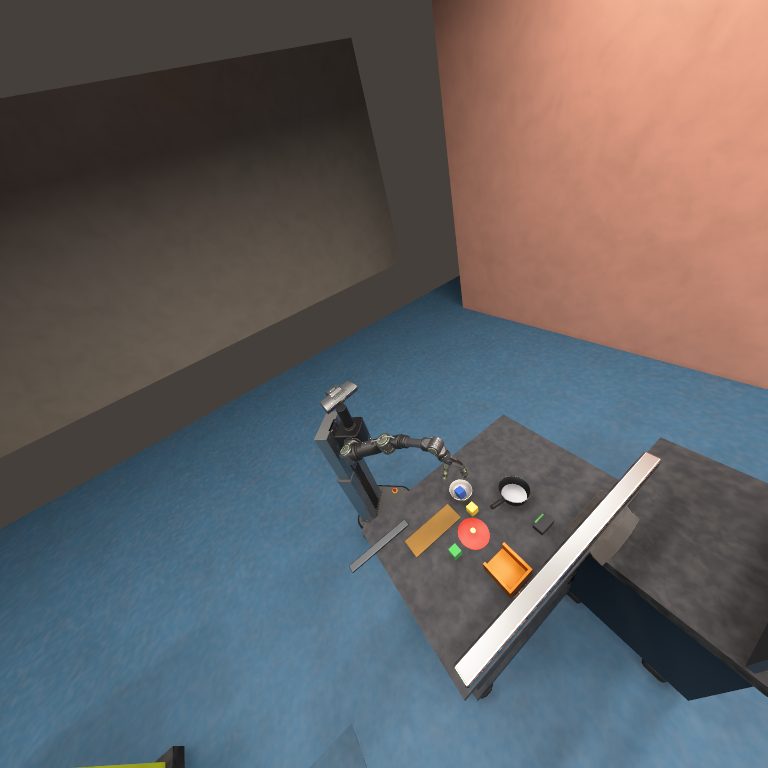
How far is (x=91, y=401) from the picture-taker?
586.0 centimetres

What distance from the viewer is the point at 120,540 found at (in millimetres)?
3104

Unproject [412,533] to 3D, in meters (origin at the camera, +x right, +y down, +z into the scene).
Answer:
(0.148, 0.777, 1.462)

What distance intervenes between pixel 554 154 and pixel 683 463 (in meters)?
3.080

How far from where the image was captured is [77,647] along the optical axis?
2.350 meters

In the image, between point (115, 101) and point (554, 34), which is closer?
point (554, 34)

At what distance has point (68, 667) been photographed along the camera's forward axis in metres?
2.250

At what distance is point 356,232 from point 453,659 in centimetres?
812.7

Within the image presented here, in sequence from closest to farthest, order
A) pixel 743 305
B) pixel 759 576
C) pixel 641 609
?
1. pixel 759 576
2. pixel 641 609
3. pixel 743 305

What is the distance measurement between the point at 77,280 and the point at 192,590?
5919 millimetres

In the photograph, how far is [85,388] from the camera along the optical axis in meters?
5.726

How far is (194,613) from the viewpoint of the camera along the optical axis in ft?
7.582

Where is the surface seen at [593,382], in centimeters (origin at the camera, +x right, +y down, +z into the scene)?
(226.6, -1.6, 304.5)

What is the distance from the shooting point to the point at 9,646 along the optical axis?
2.513 m

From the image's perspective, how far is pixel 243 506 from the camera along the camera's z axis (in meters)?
3.014

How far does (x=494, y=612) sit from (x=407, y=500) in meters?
0.621

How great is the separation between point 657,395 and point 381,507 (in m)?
2.841

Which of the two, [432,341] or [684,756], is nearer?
[684,756]

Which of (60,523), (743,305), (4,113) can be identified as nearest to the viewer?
(743,305)

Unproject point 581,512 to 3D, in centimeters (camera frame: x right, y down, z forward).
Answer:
(92.9, 60.5, 132.5)

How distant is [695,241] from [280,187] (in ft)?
22.554

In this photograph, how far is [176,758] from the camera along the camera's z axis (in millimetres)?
1617
